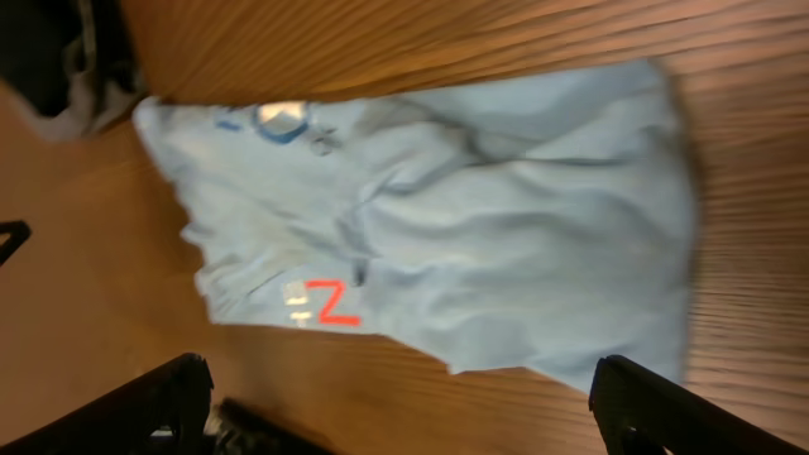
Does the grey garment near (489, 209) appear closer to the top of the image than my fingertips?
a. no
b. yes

b

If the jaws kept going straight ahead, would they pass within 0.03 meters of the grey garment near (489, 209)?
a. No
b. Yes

a

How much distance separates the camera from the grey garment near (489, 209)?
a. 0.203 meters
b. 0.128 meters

a

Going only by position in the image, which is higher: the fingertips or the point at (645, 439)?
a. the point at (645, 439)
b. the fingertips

b

